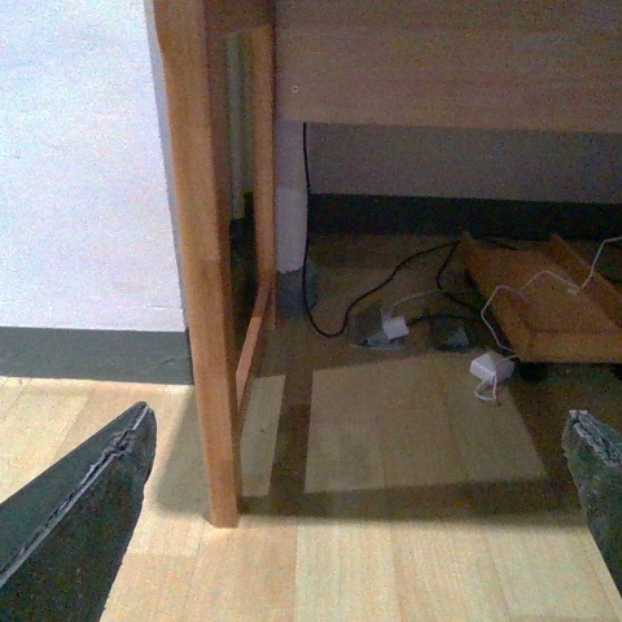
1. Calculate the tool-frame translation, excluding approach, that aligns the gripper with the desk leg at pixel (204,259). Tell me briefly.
Move 10.7cm left and 11.9cm down.
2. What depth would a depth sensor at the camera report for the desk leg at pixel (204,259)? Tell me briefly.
46.8cm, roughly.
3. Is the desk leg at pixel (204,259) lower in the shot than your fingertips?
No.
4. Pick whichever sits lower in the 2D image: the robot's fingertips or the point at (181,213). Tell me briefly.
In the 2D image, the robot's fingertips appear lower than the point at (181,213).
